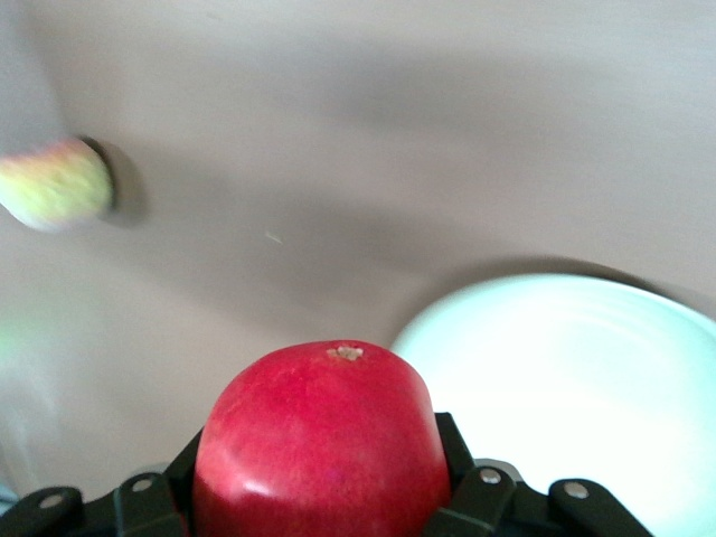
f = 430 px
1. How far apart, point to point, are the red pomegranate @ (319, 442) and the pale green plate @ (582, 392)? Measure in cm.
23.7 centimeters
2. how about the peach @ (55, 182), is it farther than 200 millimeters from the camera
yes
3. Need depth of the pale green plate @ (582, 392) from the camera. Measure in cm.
27.7 centimeters
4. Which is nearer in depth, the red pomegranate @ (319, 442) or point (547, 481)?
the red pomegranate @ (319, 442)
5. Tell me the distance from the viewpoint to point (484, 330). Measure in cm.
28.2 centimeters
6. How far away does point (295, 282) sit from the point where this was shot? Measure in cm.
33.9 centimeters
